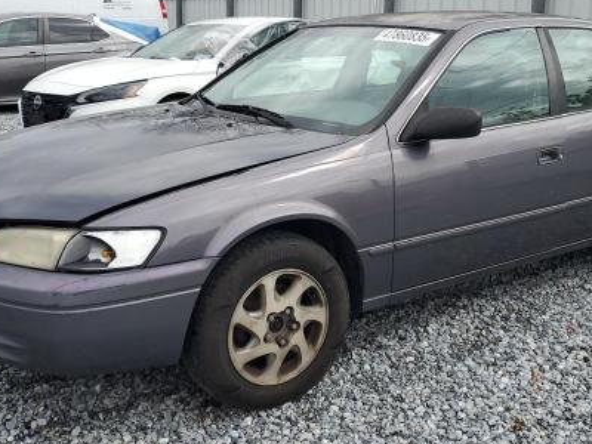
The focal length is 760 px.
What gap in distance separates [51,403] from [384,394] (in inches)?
52.5

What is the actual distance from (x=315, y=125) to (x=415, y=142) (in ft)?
1.44

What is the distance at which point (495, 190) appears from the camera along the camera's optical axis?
348cm

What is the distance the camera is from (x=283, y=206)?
2.82m

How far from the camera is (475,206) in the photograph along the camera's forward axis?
342cm

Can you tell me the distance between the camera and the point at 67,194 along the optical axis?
8.88 ft

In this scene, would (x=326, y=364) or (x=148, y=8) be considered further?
(x=148, y=8)

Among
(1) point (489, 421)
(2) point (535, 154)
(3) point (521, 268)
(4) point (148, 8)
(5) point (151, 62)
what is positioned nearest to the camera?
(1) point (489, 421)

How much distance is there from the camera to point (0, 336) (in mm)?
2621

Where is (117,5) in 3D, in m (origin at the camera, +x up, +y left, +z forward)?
(3.97, 3.26, 14.02)

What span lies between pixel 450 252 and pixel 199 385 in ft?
4.13

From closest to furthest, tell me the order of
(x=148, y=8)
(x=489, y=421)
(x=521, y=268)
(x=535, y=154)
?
(x=489, y=421)
(x=535, y=154)
(x=521, y=268)
(x=148, y=8)

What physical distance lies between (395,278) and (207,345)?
36.5 inches

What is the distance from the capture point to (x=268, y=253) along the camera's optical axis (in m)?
2.80

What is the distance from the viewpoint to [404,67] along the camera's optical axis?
136 inches

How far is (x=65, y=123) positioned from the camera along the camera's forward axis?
12.2 ft

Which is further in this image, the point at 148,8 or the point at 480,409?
the point at 148,8

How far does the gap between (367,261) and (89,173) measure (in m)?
1.14

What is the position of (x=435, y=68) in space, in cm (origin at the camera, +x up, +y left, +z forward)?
(69, -63, 338)

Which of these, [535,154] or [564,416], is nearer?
[564,416]

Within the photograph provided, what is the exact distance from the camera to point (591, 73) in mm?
4068

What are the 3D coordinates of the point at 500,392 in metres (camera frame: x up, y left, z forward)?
(-0.72, -0.86, 3.19)

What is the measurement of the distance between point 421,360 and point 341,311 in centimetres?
63
